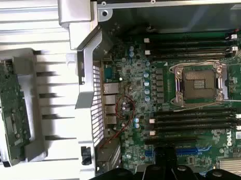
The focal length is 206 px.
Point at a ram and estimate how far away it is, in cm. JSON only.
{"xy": [12, 104], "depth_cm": 31.6}
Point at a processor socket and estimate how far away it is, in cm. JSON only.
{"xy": [199, 84], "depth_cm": 35.6}
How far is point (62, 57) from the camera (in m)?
0.374
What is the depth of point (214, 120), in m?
0.357
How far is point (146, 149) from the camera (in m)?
0.361
